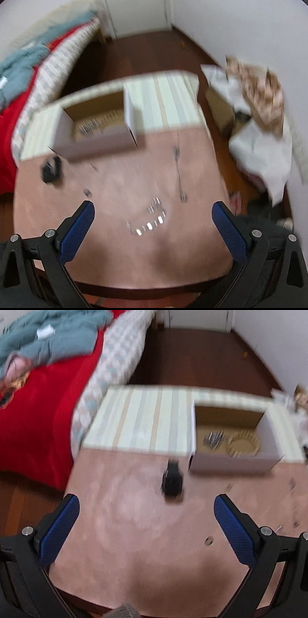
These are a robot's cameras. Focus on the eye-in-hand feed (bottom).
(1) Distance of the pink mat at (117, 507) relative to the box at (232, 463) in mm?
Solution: In the real scene, the box at (232, 463) and the pink mat at (117, 507) are separated by 227 millimeters, point to point.
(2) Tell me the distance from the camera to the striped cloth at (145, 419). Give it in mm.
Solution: In this image, the depth of the striped cloth at (145, 419) is roughly 404 millimeters.
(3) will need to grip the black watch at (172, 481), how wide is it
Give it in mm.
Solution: A grasp on the black watch at (172, 481) requires a jaw opening of about 35 millimeters.
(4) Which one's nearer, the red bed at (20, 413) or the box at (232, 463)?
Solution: Weighing the red bed at (20, 413) against the box at (232, 463) for camera distance, the nearer is the box.
